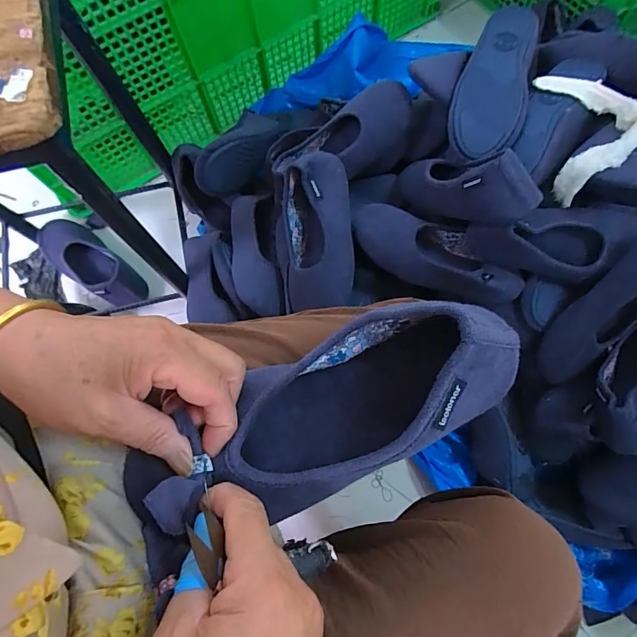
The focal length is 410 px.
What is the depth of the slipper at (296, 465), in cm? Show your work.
Edge pixels: (147, 567), (518, 336)
True size across the view ≈ 25.7 cm
Apparent size = √((518 − 147)² + (567 − 336)²) = 437 px
Distance from the camera = focal length × true size / apparent size = 410 × 25.7 / 437 = 24.1 cm
